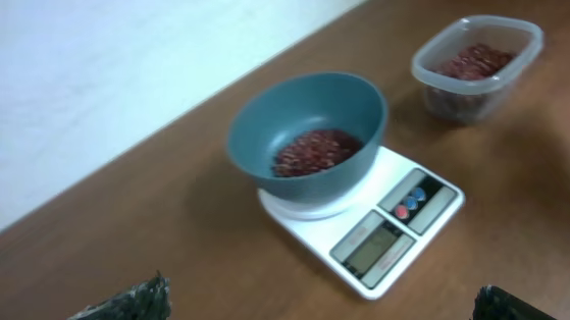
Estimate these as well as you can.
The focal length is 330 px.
Operator: would 10 cm of forward travel leave the gripper short of the scale at <368, 230>
Write 1 for yes and 0 for no.
Robot: 1
Operator: Is the bowl at <320, 101> at a distance of less than 20 cm from the tips of the gripper fingers? Write 1 for yes and 0 for no.
Robot: 0
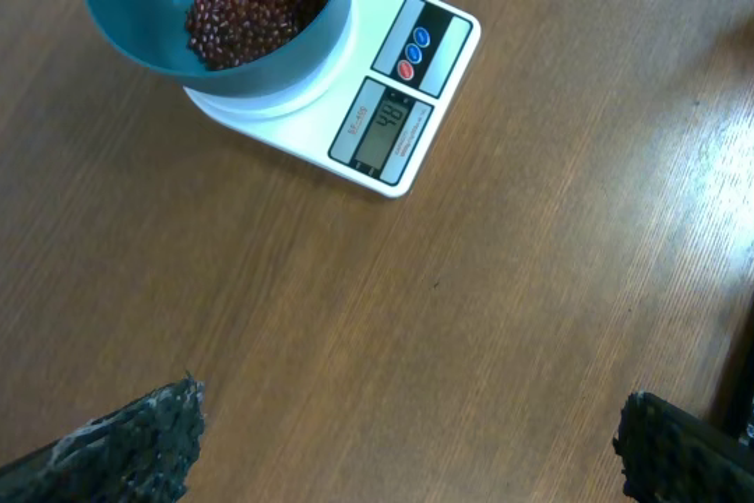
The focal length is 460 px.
Operator: would 10 cm of forward travel leave the gripper short of the display at <391, 116>
Write 1 for yes and 0 for no.
Robot: 1
Operator: Is the scale at <353, 119> at a distance of less than 20 cm from the tips of the gripper fingers? Write 1 for yes and 0 for no.
Robot: 0
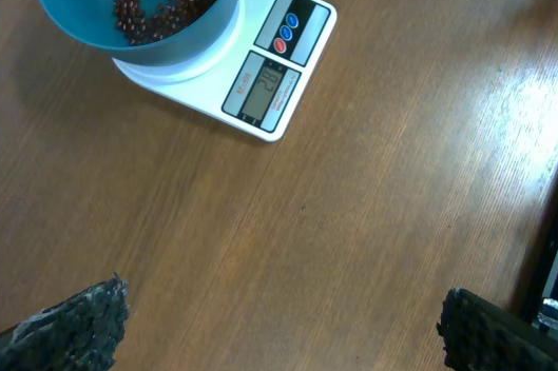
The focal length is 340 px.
Operator: would 10 cm of forward travel leave the gripper short of the scale at <241, 82>
Write 1 for yes and 0 for no.
Robot: 1
Operator: Is the display at <262, 94> at a distance of less than 20 cm from the tips of the gripper fingers? Write 1 for yes and 0 for no.
Robot: 0
